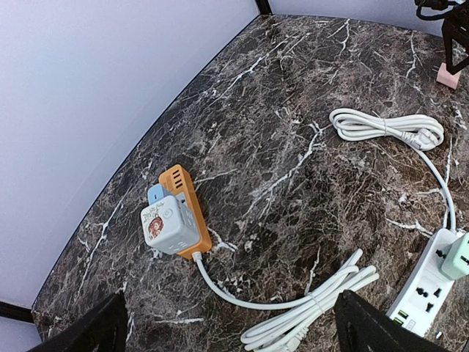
Prompt: Would a stick that only spans the distance from the camera to the white power strip near <414, 309> be long enough to touch the orange power strip near <176, 180> from the camera?
[A] yes
[B] no
Response: [B] no

Prompt: If the camera pans right, does the white power strip near <414, 309> leave the frame earlier or later than whatever is at the centre right now?
[A] later
[B] earlier
Response: [A] later

Prompt: Does the orange power strip near <176, 180> fail to be nearer the lens than the white power strip near <414, 309>?
[A] yes
[B] no
Response: [A] yes

Prompt: If someone behind the camera can't find the white power strip near <414, 309>, should I say check to the right or left of the orange power strip near <176, 180>?
[A] left
[B] right
Response: [B] right

